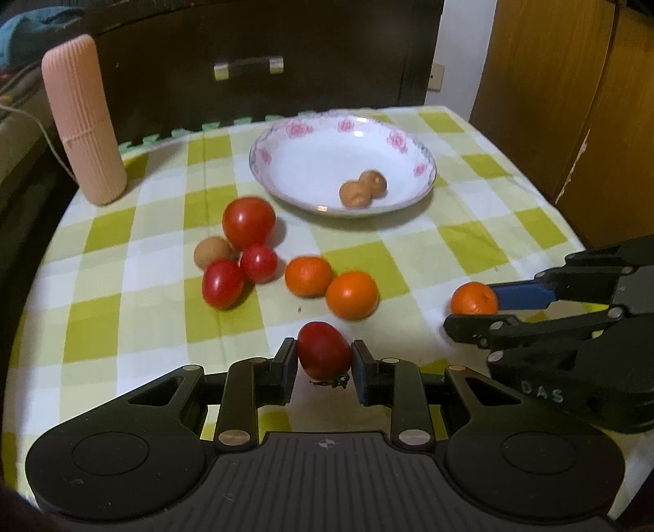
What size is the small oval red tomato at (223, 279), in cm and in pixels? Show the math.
True span: about 3.4 cm
Edge pixels: (217, 308), (228, 259)
Span in pixels = sqrt((228 - 217)^2 + (308 - 259)^2) = 50 px
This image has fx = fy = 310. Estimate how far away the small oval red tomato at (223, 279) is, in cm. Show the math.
Depth = focal length * true span / span in pixels = 310 * 3.4 / 50 = 21.1 cm
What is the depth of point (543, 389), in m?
0.088
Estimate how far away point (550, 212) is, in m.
0.300
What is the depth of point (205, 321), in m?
0.202
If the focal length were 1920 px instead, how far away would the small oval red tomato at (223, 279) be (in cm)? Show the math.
Depth = focal length * true span / span in pixels = 1920 * 3.4 / 50 = 130.6 cm
